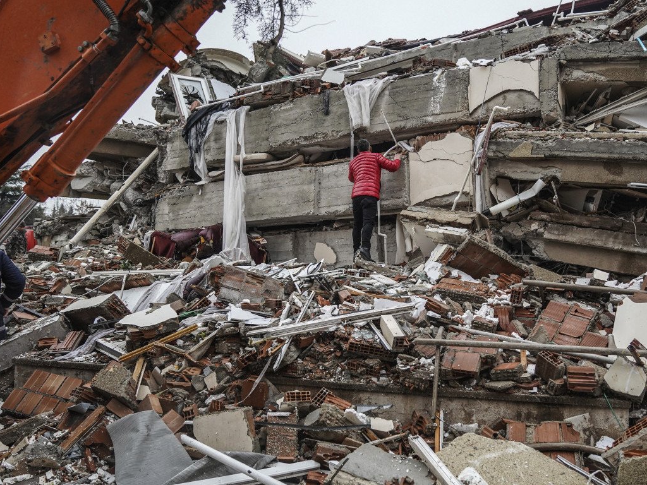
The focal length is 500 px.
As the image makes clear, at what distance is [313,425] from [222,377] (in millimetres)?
1128

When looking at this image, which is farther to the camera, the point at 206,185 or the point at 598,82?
the point at 206,185

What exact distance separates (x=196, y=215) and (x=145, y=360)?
6223 mm

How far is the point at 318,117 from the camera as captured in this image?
9061 mm

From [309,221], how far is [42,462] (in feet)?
21.1

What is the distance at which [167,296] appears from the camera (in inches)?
243

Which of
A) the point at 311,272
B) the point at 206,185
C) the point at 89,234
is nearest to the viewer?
the point at 311,272

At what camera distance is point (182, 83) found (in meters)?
12.5

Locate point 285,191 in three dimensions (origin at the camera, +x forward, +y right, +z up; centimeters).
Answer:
(937, -70, 96)

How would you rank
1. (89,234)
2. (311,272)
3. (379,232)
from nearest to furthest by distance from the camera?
(311,272) → (379,232) → (89,234)

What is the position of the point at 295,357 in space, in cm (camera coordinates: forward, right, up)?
(440, -25, -102)

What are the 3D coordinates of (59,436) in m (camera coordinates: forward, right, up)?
(3.95, -2.05, -1.51)

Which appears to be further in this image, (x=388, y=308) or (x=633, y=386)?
(x=388, y=308)

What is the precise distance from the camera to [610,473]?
125 inches

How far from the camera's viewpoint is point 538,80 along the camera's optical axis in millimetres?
7246

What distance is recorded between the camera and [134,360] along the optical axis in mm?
4647

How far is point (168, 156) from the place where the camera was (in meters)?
11.3

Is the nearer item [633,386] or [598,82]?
[633,386]

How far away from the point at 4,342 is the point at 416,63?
7.22m

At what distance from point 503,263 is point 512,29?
786cm

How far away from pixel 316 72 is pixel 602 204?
18.4 ft

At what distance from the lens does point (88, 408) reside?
13.6 ft

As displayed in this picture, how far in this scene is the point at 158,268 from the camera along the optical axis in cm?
830
